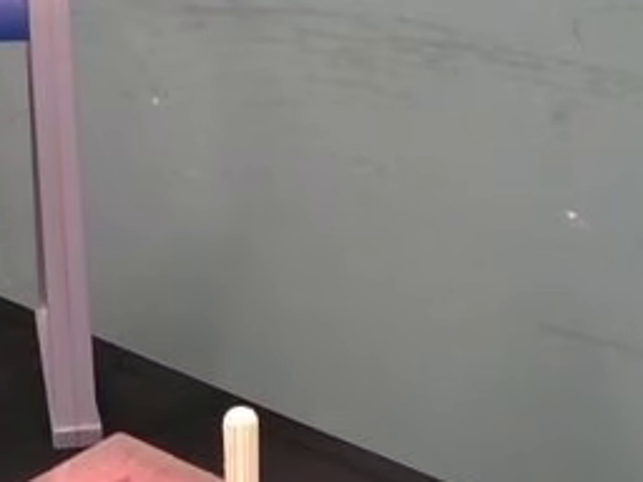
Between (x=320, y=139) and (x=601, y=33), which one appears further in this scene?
(x=320, y=139)

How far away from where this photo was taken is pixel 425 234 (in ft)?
2.621

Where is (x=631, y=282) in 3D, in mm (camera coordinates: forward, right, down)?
(714, 210, 30)

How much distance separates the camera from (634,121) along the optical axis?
687 millimetres

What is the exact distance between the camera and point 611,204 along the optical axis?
709 mm

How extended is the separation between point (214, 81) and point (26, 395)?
406mm

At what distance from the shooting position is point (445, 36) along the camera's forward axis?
0.748 m

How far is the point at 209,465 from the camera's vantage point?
501 millimetres

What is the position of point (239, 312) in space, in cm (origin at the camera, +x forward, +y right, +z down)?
(93.5, -7.8, 6.8)

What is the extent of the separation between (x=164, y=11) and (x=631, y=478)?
0.549 m

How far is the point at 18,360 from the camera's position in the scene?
599 millimetres

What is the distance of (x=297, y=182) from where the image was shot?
0.857 metres

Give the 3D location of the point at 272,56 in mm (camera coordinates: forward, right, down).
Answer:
(840, -43, -152)

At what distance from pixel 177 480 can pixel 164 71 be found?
1.929 ft

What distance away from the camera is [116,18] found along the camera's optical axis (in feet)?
3.055

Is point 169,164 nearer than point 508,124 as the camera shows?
No

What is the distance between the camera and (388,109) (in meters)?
0.789

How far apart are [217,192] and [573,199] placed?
0.331 m

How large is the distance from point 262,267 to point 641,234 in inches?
13.24

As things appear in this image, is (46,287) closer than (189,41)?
Yes

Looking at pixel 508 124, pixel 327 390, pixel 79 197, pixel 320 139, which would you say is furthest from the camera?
pixel 327 390

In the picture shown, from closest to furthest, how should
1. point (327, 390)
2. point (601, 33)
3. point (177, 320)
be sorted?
point (601, 33), point (327, 390), point (177, 320)

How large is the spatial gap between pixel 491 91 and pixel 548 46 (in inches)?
2.03
